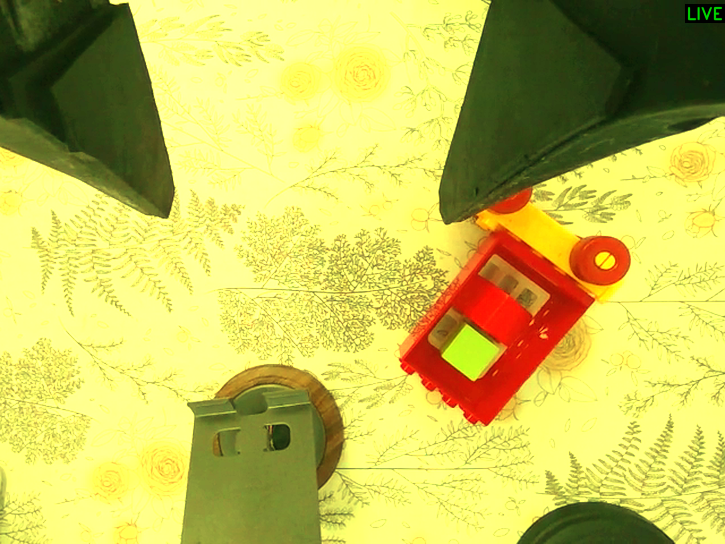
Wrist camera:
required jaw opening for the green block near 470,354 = 3.0 cm
